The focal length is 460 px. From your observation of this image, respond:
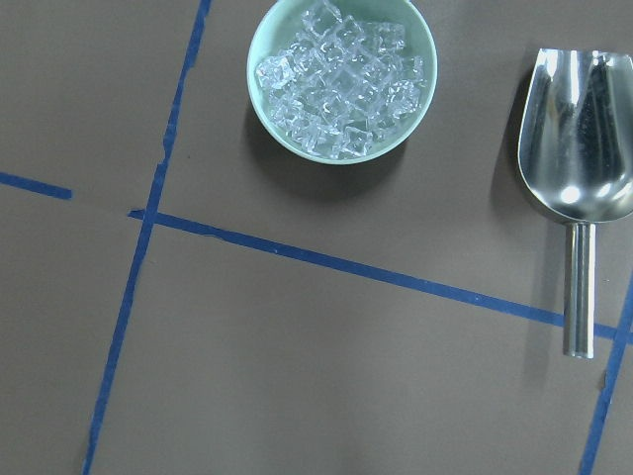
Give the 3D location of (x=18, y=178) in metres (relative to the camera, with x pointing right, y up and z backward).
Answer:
(-0.262, 0.050, -0.399)

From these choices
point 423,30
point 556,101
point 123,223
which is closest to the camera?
point 423,30

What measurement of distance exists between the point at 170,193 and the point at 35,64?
0.166m

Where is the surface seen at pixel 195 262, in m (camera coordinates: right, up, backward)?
(-0.104, -0.023, -0.389)

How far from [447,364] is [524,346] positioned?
0.064 metres

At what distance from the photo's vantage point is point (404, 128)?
12.78 inches

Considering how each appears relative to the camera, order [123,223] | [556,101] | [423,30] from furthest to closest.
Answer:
[123,223]
[556,101]
[423,30]

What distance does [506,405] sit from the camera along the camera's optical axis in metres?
0.373

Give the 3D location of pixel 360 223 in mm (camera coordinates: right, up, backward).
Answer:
(36, 11, -381)

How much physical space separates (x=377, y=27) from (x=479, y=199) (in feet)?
0.516

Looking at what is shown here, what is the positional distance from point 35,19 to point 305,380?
39.1 centimetres

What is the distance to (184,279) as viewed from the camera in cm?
39.0

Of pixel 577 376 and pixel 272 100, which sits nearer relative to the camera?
pixel 272 100

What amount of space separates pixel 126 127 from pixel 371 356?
0.286 meters

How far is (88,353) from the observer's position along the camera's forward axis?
1.295 ft

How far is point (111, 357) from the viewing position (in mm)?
394

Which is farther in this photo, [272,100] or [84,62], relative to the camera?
[84,62]

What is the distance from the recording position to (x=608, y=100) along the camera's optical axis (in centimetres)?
34.5

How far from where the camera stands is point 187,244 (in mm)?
390

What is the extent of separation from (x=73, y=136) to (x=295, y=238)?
8.37 inches

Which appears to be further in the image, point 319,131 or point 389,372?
point 389,372

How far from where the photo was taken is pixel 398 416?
37.9 centimetres

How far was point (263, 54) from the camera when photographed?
342 millimetres
